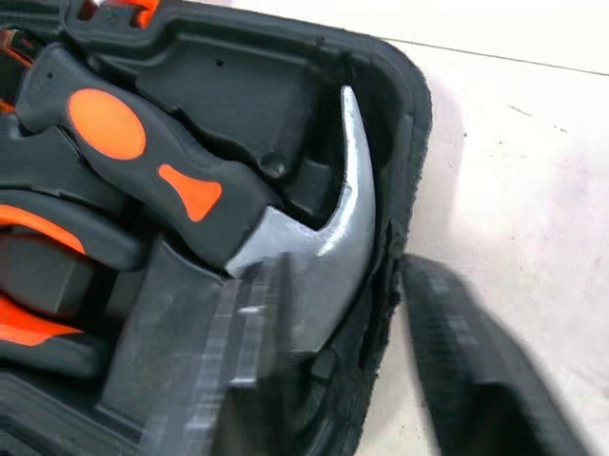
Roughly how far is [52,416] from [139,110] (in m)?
0.099

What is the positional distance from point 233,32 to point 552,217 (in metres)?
0.119

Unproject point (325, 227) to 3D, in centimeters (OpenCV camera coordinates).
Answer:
(0.7, -0.1, 9.8)

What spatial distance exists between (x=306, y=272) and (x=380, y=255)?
0.067ft

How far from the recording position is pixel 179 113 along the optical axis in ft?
0.408

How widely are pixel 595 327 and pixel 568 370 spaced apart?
0.015 meters

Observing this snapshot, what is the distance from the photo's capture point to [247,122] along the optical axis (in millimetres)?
118

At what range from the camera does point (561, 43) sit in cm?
13.0

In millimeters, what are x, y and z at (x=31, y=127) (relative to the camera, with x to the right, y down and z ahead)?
(-97, -37, 135)

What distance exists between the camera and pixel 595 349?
0.113 m

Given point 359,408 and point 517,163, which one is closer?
point 359,408

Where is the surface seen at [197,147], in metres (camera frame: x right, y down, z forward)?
(-0.031, -0.026, 0.116)

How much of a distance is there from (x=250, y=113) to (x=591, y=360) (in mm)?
128

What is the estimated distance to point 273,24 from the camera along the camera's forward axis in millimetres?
114

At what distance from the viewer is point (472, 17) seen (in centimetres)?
13.3

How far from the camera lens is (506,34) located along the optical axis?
132mm

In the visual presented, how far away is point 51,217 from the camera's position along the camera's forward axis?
121mm

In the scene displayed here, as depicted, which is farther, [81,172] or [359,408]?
[81,172]

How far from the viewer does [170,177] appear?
0.114 metres

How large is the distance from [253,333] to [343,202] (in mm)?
46

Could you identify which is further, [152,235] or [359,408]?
[152,235]
